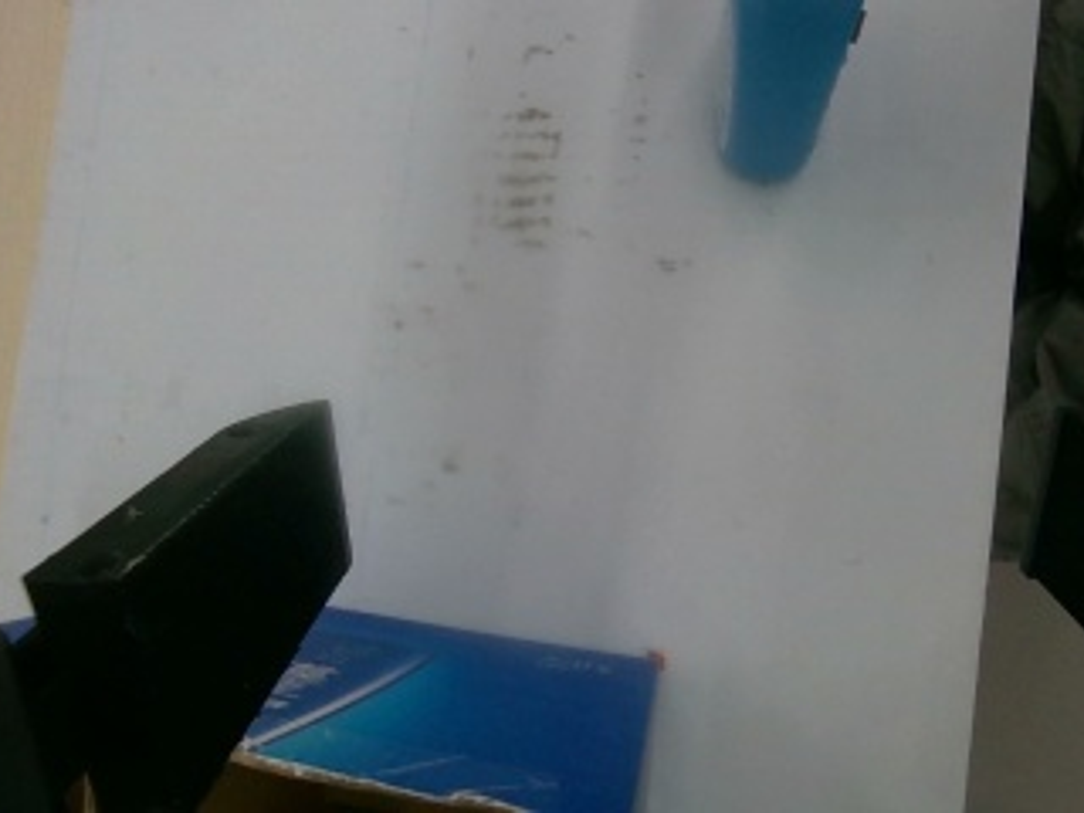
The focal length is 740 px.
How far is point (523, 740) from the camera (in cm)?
24.4
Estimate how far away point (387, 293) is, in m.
0.37
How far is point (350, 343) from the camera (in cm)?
37.2
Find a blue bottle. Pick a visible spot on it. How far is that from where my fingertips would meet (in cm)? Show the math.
Where the fingertips would meet: pixel (673, 455), depth ≈ 11.4 cm
Blue bottle: pixel (790, 35), depth ≈ 23.5 cm
Ahead = object depth - fingertip depth = 23.5 - 11.4 = 12.1 cm
Right of the fingertips ≈ 4.8 cm
Down from the fingertips ≈ -12.7 cm
Total distance = sqrt(ahead^2 + right^2 + down^2) = sqrt(12.1^2 + 4.8^2 + (-12.7)^2) = 18.2 cm
